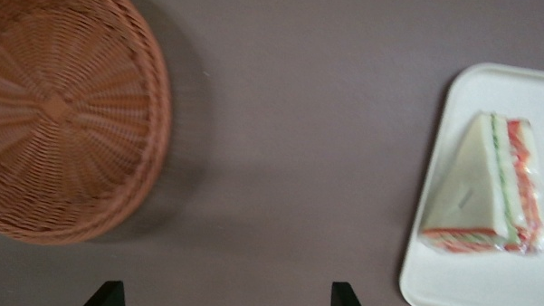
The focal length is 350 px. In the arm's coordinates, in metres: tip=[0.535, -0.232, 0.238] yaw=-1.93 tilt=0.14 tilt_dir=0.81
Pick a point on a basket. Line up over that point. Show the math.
Basket: at (56, 98)
Spot straight below the gripper: (272, 197)
Offset right in the picture ≈ -0.240 m
Offset up in the picture ≈ 0.114 m
Picture right, in the arm's axes = (cos(yaw), sin(yaw)) = (cos(-1.93), sin(-1.93)) = (-0.352, -0.936)
Picture up, in the arm's axes = (-sin(yaw), cos(yaw)) = (0.936, -0.352)
Move = offset right × picture right + offset up × picture up = -0.240 × (-0.352, -0.936) + 0.114 × (0.936, -0.352) = (0.191, 0.185) m
New position = tip + move = (0.535, -0.232) + (0.191, 0.185) = (0.726, -0.047) m
Distance to move = √(0.191² + 0.185²) = 0.266 m
Lined up before moving (within 0.02 m)? 0.266 ≥ 0.02, so no
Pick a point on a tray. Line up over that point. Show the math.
Tray: at (472, 291)
Spot straight below the gripper: (272, 197)
Offset right in the picture ≈ 0.217 m
Offset up in the picture ≈ -0.103 m
Picture right, in the arm's axes = (cos(yaw), sin(yaw)) = (cos(-1.93), sin(-1.93)) = (-0.352, -0.936)
Picture up, in the arm's axes = (-sin(yaw), cos(yaw)) = (0.936, -0.352)
Move = offset right × picture right + offset up × picture up = 0.217 × (-0.352, -0.936) + (-0.103) × (0.936, -0.352) = (-0.173, -0.167) m
New position = tip + move = (0.535, -0.232) + (-0.173, -0.167) = (0.362, -0.399) m
Distance to move = √((-0.173)² + (-0.167)²) = 0.240 m
Lined up before moving (within 0.02 m)? 0.240 ≥ 0.02, so no
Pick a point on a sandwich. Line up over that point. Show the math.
Sandwich: at (481, 191)
Spot straight below the gripper: (272, 197)
Offset right in the picture ≈ 0.192 m
Offset up in the picture ≈ 0.017 m
Picture right, in the arm's axes = (cos(yaw), sin(yaw)) = (cos(-1.93), sin(-1.93)) = (-0.352, -0.936)
Picture up, in the arm's axes = (-sin(yaw), cos(yaw)) = (0.936, -0.352)
Move = offset right × picture right + offset up × picture up = 0.192 × (-0.352, -0.936) + 0.017 × (0.936, -0.352) = (-0.052, -0.186) m
New position = tip + move = (0.535, -0.232) + (-0.052, -0.186) = (0.483, -0.418) m
Distance to move = √((-0.052)² + (-0.186)²) = 0.193 m
Lined up before moving (within 0.02 m)? 0.193 ≥ 0.02, so no
